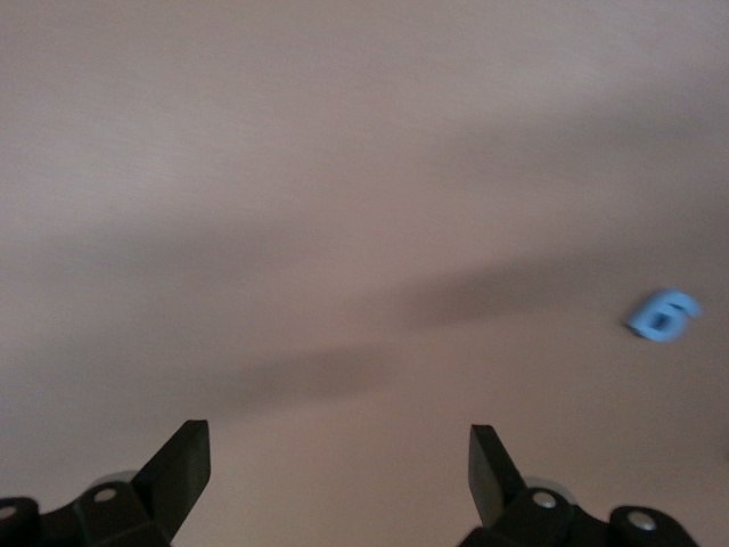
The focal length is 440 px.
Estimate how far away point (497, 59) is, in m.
0.23
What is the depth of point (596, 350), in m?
0.28
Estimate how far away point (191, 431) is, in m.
0.14
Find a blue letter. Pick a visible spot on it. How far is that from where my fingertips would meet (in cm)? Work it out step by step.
Where the fingertips would meet: at (340, 445), depth ≈ 16.4 cm
Blue letter: at (664, 316), depth ≈ 26.1 cm
Ahead = object depth − fingertip depth = 26.1 − 16.4 = 9.7 cm
Right of the fingertips ≈ 18.7 cm
Down from the fingertips ≈ -4.0 cm
Straight-line distance = √(ahead² + right² + down²) = √(9.7² + 18.7² + (-4.0)²) = 21.4 cm
